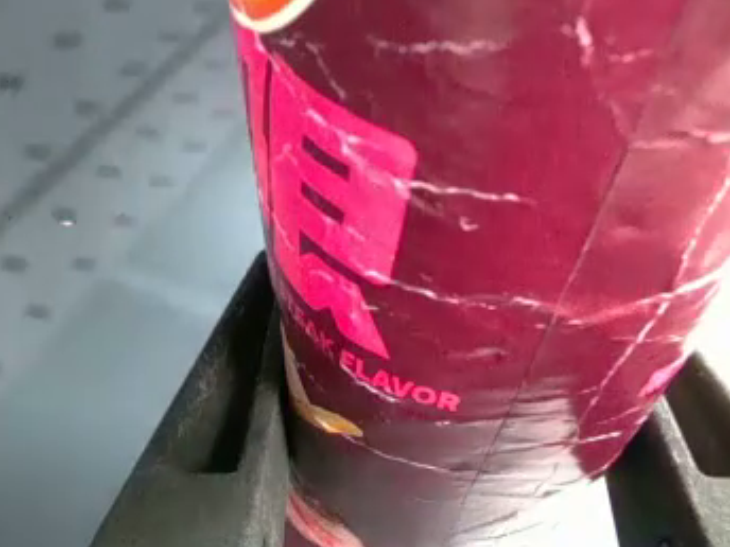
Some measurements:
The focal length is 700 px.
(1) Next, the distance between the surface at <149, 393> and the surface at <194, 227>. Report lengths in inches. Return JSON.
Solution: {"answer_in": 2.6}
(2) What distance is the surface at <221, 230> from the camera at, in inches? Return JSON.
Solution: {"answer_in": 10.2}
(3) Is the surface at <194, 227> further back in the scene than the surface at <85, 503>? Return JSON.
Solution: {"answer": true}
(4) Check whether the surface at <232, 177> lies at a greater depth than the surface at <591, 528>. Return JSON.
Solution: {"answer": true}
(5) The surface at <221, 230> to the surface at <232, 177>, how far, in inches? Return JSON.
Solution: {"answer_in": 1.0}
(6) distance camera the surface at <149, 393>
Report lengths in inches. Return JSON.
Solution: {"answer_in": 8.5}
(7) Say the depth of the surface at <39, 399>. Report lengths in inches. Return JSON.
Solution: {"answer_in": 8.2}
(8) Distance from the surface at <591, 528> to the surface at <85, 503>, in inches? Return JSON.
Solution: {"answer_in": 5.7}
